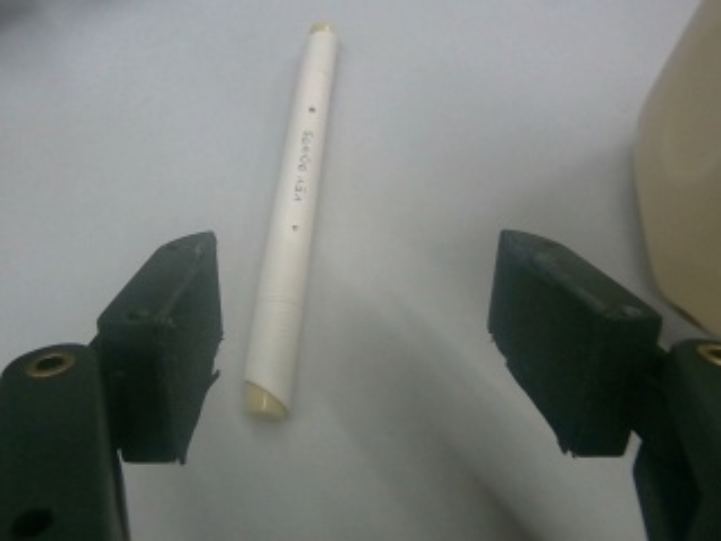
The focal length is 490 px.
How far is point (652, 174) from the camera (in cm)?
12.6
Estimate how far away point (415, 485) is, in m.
0.112
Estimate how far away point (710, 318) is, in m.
0.110
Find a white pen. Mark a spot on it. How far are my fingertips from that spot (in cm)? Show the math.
Where the fingertips would meet: at (360, 298), depth ≈ 11.2 cm
White pen: at (280, 298), depth ≈ 13.0 cm
Ahead = object depth − fingertip depth = 13.0 − 11.2 = 1.8 cm
Right of the fingertips ≈ -2.0 cm
Down from the fingertips ≈ 0.1 cm
Distance = √(ahead² + right² + down²) = √(1.8² + (-2.0)² + 0.1²) = 2.7 cm
